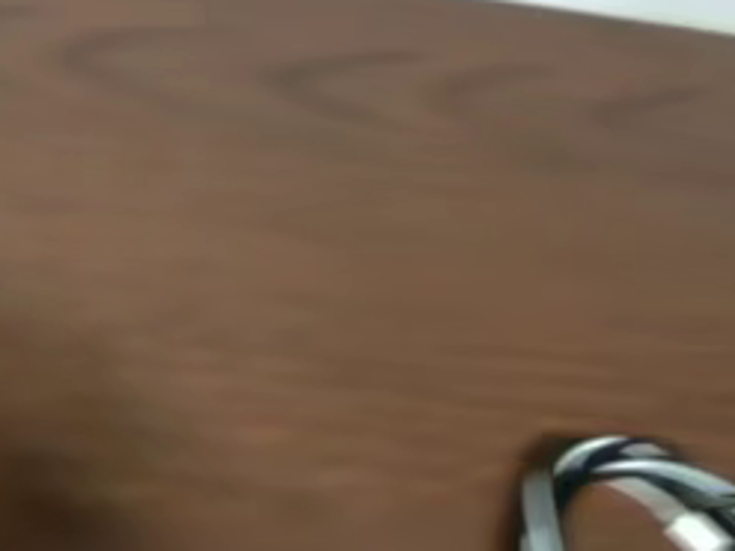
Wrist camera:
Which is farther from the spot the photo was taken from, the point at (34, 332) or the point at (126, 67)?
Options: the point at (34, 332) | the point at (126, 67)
the point at (126, 67)

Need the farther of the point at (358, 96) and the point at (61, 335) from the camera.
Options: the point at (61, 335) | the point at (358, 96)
the point at (358, 96)

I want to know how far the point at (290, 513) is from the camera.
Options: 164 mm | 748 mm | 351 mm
351 mm

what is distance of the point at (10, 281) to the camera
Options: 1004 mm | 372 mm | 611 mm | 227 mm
372 mm

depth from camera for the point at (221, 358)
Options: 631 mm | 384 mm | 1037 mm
384 mm

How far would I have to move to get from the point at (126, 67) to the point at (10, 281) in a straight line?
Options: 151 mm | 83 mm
151 mm

